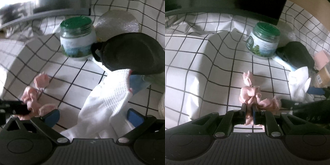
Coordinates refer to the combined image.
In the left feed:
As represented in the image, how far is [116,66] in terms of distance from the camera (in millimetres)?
159

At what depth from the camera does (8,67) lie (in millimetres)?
209

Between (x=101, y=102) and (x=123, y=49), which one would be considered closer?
(x=101, y=102)

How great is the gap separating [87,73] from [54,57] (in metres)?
0.10

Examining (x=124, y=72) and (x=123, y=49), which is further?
(x=123, y=49)

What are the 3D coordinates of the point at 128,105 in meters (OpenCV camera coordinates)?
(0.069, 0.034, 0.147)

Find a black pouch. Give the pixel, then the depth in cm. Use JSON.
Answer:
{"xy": [132, 53], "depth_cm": 16.7}

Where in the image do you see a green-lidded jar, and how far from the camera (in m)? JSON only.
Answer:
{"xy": [77, 39], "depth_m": 0.183}

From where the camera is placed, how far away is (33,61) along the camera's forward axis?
9.64 inches

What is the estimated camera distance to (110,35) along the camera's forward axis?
0.20 m

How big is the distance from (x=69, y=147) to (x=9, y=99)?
0.21 meters

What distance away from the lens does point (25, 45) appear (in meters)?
0.23

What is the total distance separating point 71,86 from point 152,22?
25.9 centimetres

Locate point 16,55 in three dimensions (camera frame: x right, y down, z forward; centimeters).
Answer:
(-16.8, -6.9, 22.2)

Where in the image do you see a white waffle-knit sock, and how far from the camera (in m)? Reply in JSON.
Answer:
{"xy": [108, 100], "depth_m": 0.138}

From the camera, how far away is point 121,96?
0.13 metres

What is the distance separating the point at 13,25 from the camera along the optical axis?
0.36 meters

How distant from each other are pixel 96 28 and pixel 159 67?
16.3 centimetres

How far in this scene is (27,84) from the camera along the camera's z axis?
21.2 cm

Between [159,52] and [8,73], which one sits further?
[8,73]
